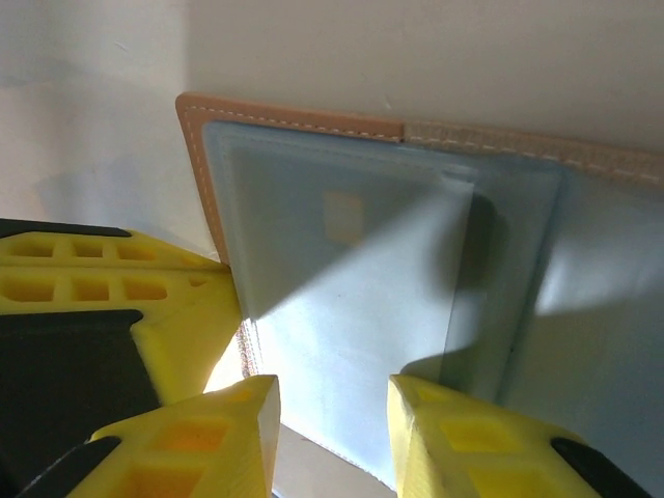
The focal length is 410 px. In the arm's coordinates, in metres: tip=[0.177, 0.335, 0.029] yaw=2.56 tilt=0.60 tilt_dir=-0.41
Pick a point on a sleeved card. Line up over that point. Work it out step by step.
Sleeved card: at (341, 214)
Where the gripper would land: (357, 369)
Error right in the image ≈ -0.005 m
Error up in the image ≈ 0.041 m
Image right, in the arm's axes = (cos(yaw), sin(yaw)) = (cos(2.56), sin(2.56)) = (-0.836, 0.549)
Image up, in the arm's axes = (-sin(yaw), cos(yaw)) = (-0.549, -0.836)
Move = error right × image right + error up × image up = -0.005 × (-0.836, 0.549) + 0.041 × (-0.549, -0.836) = (-0.018, -0.037) m
New position = tip + move = (0.177, 0.335) + (-0.018, -0.037) = (0.159, 0.298) m
Length of the move = √((-0.018)² + (-0.037)²) = 0.041 m
Lined up to begin with (within 0.02 m)? 0.041 ≥ 0.02, so no
